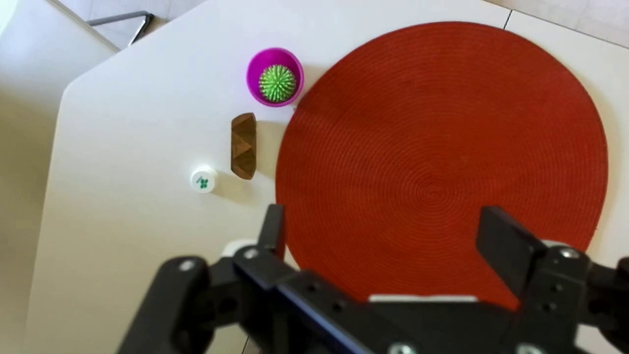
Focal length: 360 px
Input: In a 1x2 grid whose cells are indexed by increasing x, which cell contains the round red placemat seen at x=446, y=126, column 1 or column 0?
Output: column 1
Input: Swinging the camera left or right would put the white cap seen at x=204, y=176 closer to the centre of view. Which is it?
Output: left
